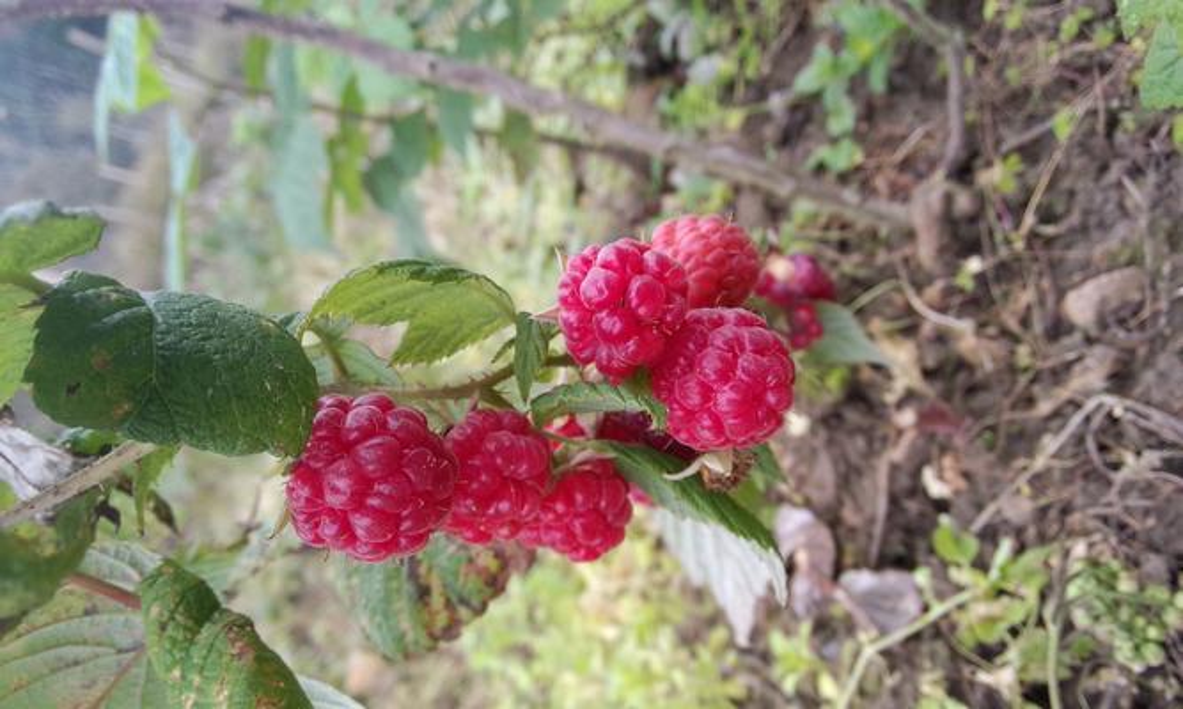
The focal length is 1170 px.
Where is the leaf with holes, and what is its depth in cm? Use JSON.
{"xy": [171, 369], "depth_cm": 13.8}
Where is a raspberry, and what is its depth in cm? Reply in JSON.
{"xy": [369, 479], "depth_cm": 14.9}
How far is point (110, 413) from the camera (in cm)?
13.4
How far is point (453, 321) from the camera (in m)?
0.168
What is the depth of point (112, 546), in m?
0.192
